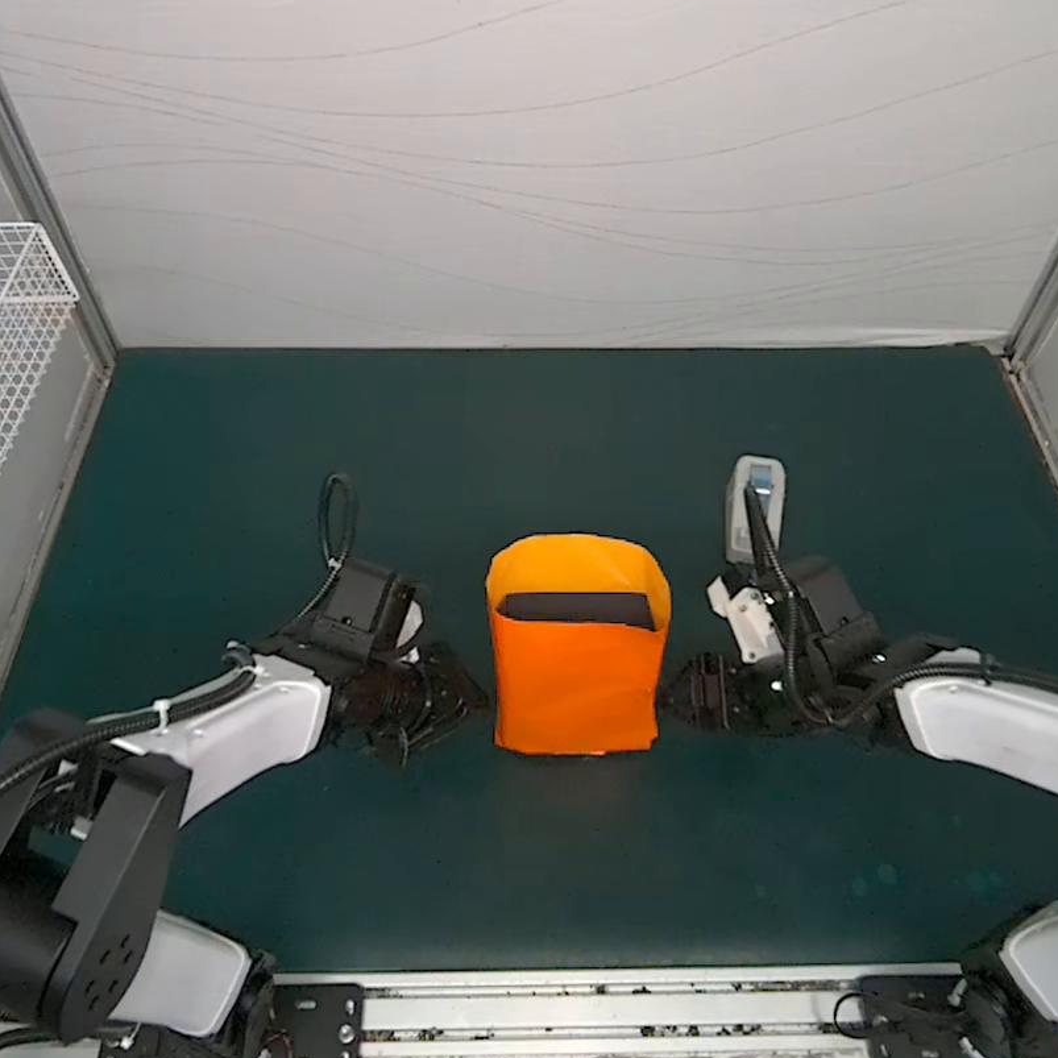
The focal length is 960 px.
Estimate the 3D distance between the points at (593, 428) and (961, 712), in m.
0.653
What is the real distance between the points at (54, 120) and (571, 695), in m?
0.802
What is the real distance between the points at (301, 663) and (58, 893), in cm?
23.2
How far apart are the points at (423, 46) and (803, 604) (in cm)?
65.0
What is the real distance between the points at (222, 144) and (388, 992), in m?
0.842
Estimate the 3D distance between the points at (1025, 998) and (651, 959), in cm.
27.8
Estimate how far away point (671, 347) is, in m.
1.281
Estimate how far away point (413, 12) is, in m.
0.930
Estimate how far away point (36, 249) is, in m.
0.774
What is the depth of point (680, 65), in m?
0.979
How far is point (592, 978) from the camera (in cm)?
78.7
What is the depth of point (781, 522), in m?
1.044
